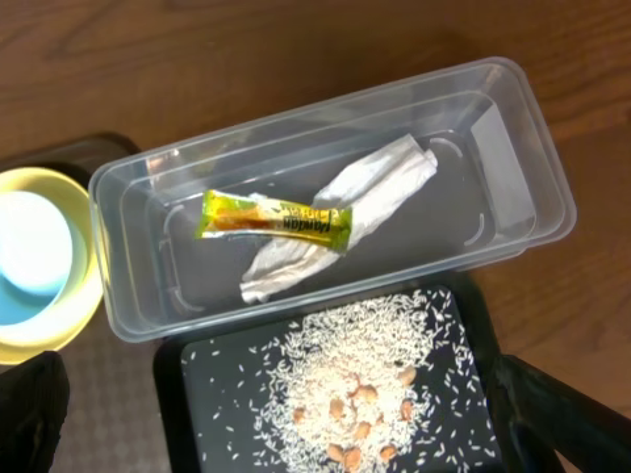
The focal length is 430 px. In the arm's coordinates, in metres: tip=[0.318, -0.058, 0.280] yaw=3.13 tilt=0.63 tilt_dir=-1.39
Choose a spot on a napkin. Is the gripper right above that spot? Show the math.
Napkin: at (355, 216)
Where the gripper would land: (317, 337)
Gap right in the picture ~ 0.034 m
Gap up in the picture ~ 0.101 m
Picture right, in the arm's axes = (cos(yaw), sin(yaw)) = (cos(3.13), sin(3.13)) = (-1.000, 0.012)
Picture up, in the arm's axes = (-sin(yaw), cos(yaw)) = (-0.012, -1.000)
Move = gap right * picture right + gap up * picture up = 0.034 * (-1.000, 0.012) + 0.101 * (-0.012, -1.000) = (-0.035, -0.101) m
Goal = tip + move = (0.318, -0.058) + (-0.035, -0.101) = (0.283, -0.159) m
Length of the move = sqrt((-0.035)**2 + (-0.101)**2) = 0.107 m
Lined up (within 0.02 m)? 0.107 >= 0.02, so no
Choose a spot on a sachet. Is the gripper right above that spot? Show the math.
Sachet: at (275, 220)
Where the gripper would land: (317, 337)
Gap right in the picture ~ -0.033 m
Gap up in the picture ~ 0.099 m
Picture right, in the arm's axes = (cos(yaw), sin(yaw)) = (cos(3.13), sin(3.13)) = (-1.000, 0.012)
Picture up, in the arm's axes = (-sin(yaw), cos(yaw)) = (-0.012, -1.000)
Move = gap right * picture right + gap up * picture up = -0.033 * (-1.000, 0.012) + 0.099 * (-0.012, -1.000) = (0.032, -0.099) m
Goal = tip + move = (0.318, -0.058) + (0.032, -0.099) = (0.350, -0.157) m
Length of the move = sqrt(0.032**2 + (-0.099)**2) = 0.104 m
Lined up (within 0.02 m)? 0.104 >= 0.02, so no
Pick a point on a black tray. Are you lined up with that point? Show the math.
Black tray: at (184, 393)
Where the gripper would land: (317, 337)
Gap right in the picture ~ -0.117 m
Gap up in the picture ~ -0.050 m
Picture right, in the arm's axes = (cos(yaw), sin(yaw)) = (cos(3.13), sin(3.13)) = (-1.000, 0.012)
Picture up, in the arm's axes = (-sin(yaw), cos(yaw)) = (-0.012, -1.000)
Move = gap right * picture right + gap up * picture up = -0.117 * (-1.000, 0.012) + (-0.050) * (-0.012, -1.000) = (0.118, 0.049) m
Goal = tip + move = (0.318, -0.058) + (0.118, 0.049) = (0.436, -0.009) m
Length of the move = sqrt(0.118**2 + 0.049**2) = 0.128 m
Lined up (within 0.02 m)? 0.128 >= 0.02, so no
